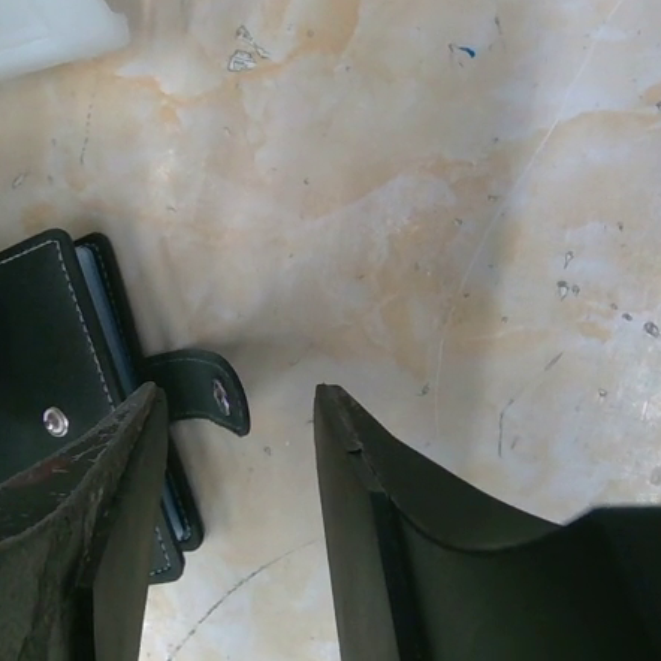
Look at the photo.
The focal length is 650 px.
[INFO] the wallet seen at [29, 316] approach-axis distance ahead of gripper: 4 cm
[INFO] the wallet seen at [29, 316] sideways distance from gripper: 6 cm left
